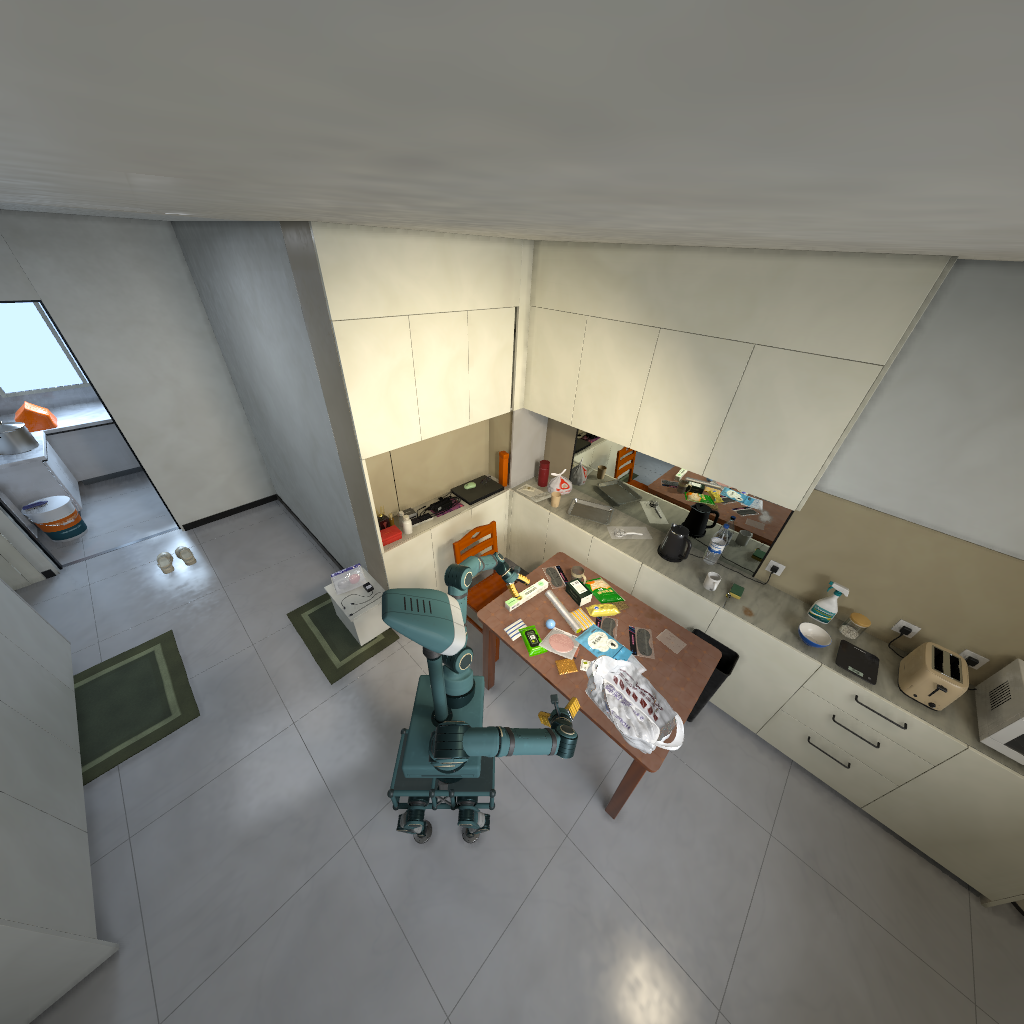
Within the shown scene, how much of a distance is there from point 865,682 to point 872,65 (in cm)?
260.3

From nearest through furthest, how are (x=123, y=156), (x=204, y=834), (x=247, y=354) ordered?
(x=123, y=156), (x=204, y=834), (x=247, y=354)

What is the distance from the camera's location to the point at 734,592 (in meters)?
2.260

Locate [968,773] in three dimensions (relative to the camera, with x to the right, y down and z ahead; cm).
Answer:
(205.9, 117.9, 164.8)

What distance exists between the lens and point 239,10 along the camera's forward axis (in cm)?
10.7

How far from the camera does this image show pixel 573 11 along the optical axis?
9.9cm

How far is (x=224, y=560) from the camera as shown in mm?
3499

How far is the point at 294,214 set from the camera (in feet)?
3.513

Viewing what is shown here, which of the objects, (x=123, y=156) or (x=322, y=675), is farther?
(x=322, y=675)

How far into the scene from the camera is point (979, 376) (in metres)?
1.477

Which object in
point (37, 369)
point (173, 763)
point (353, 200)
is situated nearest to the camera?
point (353, 200)

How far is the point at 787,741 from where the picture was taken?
2229 mm

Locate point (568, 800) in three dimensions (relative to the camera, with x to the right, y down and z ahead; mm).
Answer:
(324, 1654, 2095)

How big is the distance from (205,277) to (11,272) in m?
1.091

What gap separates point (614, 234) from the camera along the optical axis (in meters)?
1.130

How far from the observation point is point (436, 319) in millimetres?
1978

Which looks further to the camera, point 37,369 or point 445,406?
point 37,369

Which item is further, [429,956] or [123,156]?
[429,956]

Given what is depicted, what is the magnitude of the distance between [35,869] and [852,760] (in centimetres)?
374.8

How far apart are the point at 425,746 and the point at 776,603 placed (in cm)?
215.5

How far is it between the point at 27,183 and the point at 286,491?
3.591 meters

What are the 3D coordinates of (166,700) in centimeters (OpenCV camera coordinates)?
(-229.6, 125.3, 242.9)

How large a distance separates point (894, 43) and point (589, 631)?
85.15 inches
